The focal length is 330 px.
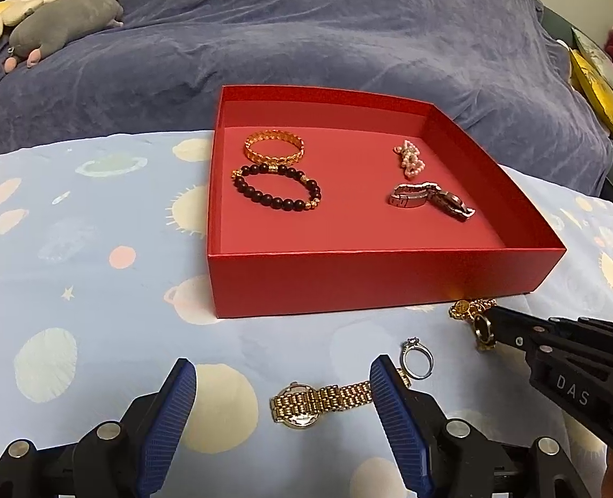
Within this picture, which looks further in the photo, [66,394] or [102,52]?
[102,52]

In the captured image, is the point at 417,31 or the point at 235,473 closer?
the point at 235,473

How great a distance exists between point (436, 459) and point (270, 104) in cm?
33.7

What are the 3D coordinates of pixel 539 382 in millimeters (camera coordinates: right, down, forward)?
(111, 59, 119)

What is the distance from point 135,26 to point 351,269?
1.138 metres

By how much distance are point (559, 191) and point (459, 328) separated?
0.364 meters

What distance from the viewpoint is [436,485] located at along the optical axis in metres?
0.058

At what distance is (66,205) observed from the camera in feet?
0.745

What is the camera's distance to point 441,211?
0.279 m

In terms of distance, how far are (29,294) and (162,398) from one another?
16.4 centimetres

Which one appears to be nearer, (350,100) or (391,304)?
(391,304)

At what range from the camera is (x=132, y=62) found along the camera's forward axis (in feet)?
2.069

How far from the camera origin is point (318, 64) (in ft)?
2.260

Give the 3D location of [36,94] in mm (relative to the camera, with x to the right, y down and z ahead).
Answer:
(-700, -441, 596)

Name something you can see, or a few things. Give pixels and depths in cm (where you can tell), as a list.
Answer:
- gold watch [320, 401]: 15.0 cm
- dark bead bracelet [276, 187]
- silver watch [433, 197]: 27.9 cm
- blue cover [309, 28]: 80.4 cm
- gold chain [469, 309]
- red box [367, 274]: 16.7 cm

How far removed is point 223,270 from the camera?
147mm

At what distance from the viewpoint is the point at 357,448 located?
137mm

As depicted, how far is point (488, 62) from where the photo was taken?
91.4 cm
